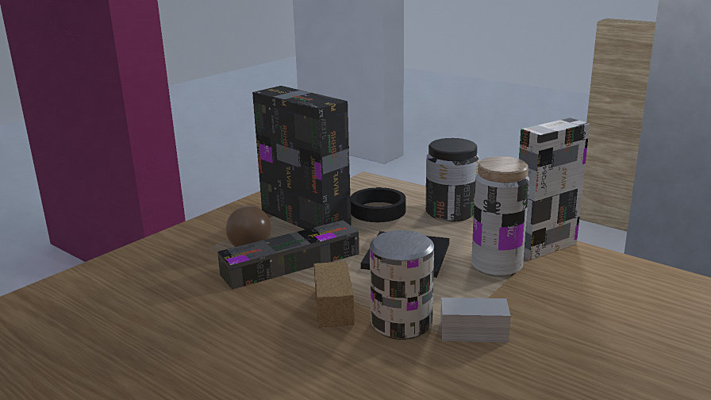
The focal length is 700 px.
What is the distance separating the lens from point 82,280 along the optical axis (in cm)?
97.0

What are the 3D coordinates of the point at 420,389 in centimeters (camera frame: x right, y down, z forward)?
(6.8, 19.8, 73.4)

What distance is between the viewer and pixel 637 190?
1.993m

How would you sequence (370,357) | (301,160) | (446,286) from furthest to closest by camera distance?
(301,160)
(446,286)
(370,357)

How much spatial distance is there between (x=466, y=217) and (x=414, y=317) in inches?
13.70

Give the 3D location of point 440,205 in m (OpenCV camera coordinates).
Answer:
(0.135, 0.008, 1.110)

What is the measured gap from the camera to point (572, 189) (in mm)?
992

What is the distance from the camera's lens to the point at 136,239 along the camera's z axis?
2.617 m

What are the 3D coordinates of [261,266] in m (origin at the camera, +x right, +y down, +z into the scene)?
(-0.127, 0.089, 0.946)

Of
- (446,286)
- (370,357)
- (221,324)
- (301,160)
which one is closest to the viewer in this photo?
(370,357)

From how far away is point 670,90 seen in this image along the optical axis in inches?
72.91

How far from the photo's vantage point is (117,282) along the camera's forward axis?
37.84 inches

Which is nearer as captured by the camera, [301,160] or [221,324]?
[221,324]

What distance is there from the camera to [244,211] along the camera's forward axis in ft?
3.327

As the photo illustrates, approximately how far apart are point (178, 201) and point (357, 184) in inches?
60.31

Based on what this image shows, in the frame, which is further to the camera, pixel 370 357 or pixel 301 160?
pixel 301 160

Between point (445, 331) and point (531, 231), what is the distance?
24.5cm

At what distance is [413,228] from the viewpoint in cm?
110.0

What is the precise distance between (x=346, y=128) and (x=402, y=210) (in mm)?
179

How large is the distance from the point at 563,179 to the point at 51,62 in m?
2.222

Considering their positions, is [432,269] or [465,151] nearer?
[432,269]

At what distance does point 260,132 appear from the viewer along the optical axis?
1.115 metres

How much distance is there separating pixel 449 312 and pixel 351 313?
119 millimetres
